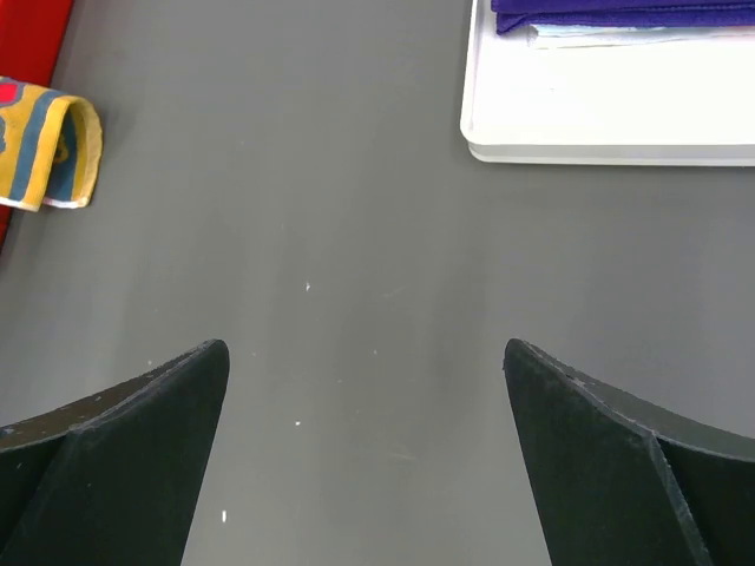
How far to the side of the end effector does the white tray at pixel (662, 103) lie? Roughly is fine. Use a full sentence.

Laterally, the white tray lies away from the gripper tips by 20cm to the right.

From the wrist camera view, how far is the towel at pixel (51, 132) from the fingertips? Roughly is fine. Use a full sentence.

The towel at pixel (51, 132) lies roughly 43cm from the fingertips.

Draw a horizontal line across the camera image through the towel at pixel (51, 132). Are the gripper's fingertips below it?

Yes.

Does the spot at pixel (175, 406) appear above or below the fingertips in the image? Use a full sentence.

In the image, the spot at pixel (175, 406) is below the fingertips.

